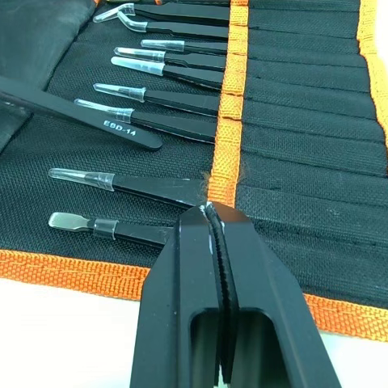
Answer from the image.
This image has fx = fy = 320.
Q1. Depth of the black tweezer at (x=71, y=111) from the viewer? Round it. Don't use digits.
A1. twelve centimetres

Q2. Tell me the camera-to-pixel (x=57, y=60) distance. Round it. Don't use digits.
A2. fifteen centimetres

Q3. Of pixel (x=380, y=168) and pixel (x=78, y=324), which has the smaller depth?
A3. pixel (x=78, y=324)

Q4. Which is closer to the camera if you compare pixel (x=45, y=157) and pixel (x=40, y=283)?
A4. pixel (x=40, y=283)

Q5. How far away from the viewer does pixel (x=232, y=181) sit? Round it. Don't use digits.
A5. eleven centimetres

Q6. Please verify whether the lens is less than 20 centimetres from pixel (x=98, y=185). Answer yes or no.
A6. yes

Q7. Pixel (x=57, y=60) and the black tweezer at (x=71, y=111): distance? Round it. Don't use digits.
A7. five centimetres

